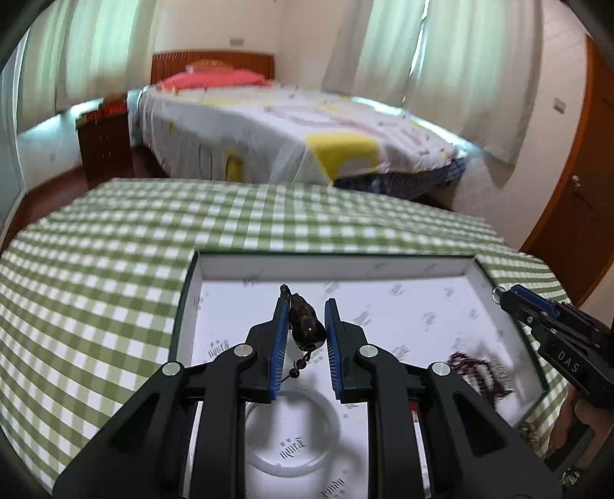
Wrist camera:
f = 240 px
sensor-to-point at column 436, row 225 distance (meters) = 0.415
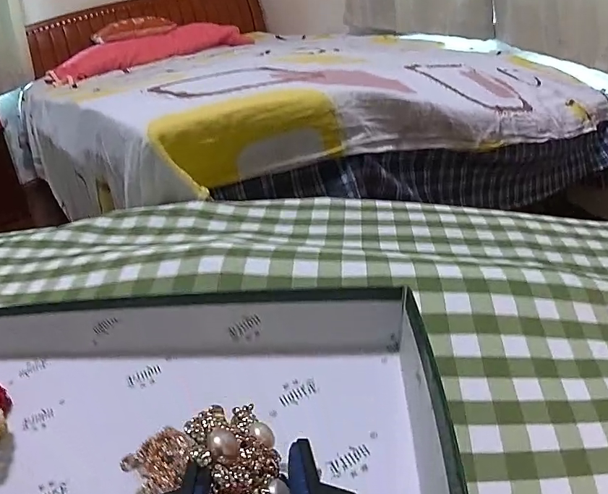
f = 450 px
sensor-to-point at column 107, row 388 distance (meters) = 0.194
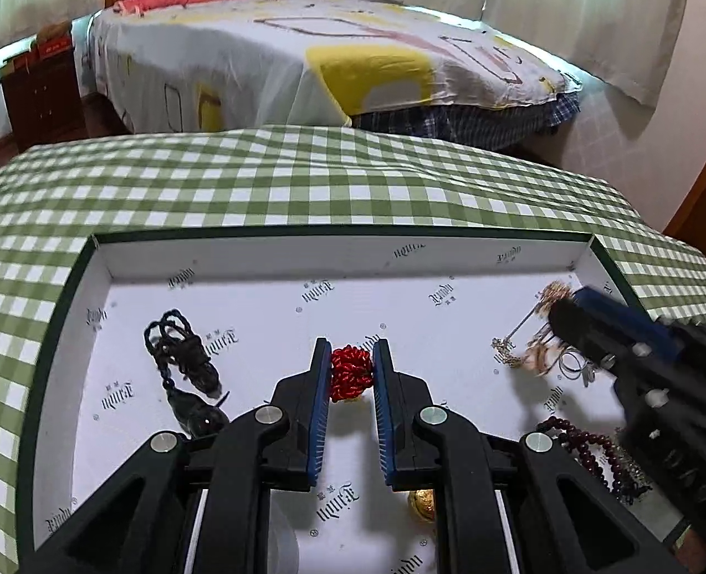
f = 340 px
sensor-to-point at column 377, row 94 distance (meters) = 0.387
